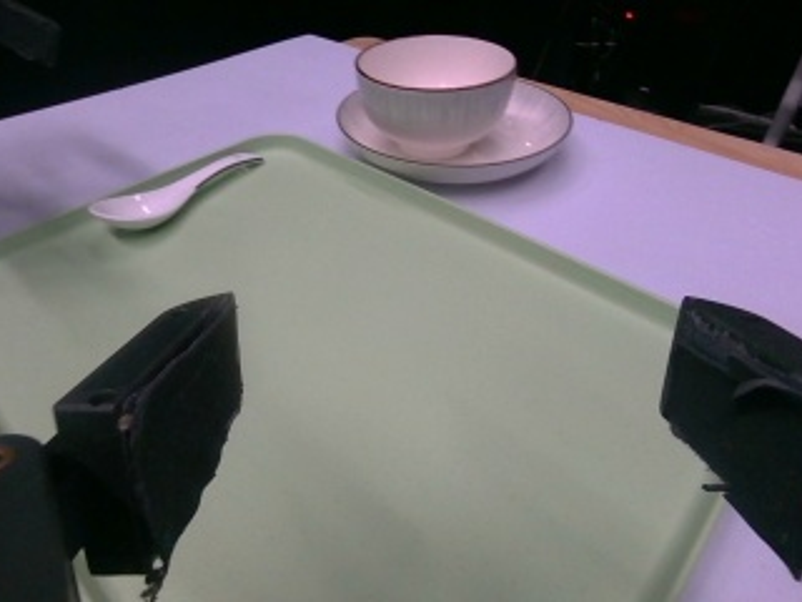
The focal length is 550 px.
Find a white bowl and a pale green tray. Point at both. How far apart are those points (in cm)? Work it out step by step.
White bowl: pixel (427, 68), depth ~ 41.7 cm
Pale green tray: pixel (459, 467), depth ~ 21.7 cm
Difference in the image plane ~ 24.4 cm
Depth difference = 41.7 - 21.7 = 20.0 cm
Distance = sqrt(difference in the image plane**2 + depth difference**2) = sqrt(24.4**2 + 20.0**2) = 31.5 cm
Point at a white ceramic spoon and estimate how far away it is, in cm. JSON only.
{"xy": [134, 211], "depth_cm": 34.3}
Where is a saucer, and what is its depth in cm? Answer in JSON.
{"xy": [530, 131], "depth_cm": 41.8}
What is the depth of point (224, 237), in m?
0.34
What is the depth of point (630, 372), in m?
0.25
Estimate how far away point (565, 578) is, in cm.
18.4
